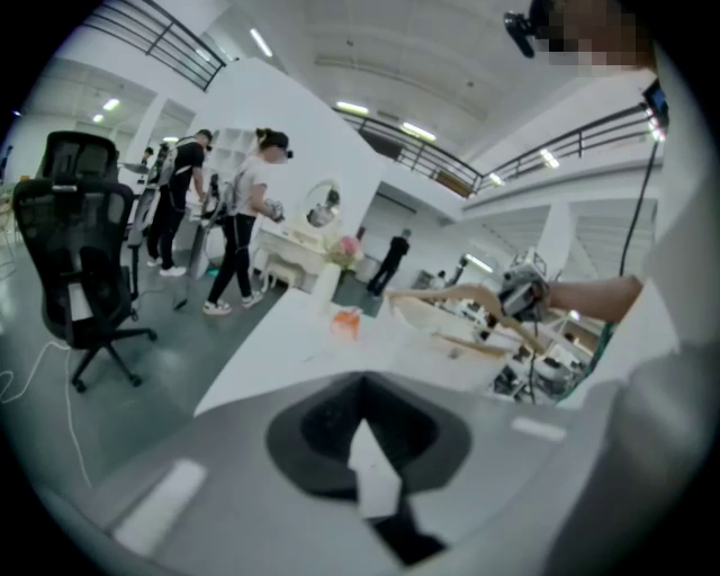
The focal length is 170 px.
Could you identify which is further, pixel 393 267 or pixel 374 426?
pixel 393 267

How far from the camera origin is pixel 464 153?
4116 mm

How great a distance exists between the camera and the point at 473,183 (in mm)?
3030

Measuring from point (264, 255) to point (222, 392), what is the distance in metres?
2.151

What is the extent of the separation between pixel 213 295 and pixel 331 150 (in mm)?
2108

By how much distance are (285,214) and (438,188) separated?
2.955 metres

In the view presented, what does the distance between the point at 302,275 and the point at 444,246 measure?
12.968 feet

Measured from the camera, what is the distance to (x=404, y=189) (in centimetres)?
303.0

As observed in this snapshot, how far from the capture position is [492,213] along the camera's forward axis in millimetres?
2133

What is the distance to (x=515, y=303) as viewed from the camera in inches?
10.17

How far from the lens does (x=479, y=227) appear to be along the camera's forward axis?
3395 millimetres

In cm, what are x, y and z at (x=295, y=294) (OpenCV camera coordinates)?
(-27.8, 2.4, 67.9)

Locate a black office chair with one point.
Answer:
(79, 271)

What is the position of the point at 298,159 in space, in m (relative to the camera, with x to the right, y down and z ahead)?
(-0.814, -1.666, 1.790)

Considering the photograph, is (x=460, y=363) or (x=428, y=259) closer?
(x=460, y=363)

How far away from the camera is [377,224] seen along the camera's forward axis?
163.54 inches

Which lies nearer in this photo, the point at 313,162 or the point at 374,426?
the point at 374,426

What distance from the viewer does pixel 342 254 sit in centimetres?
55.7
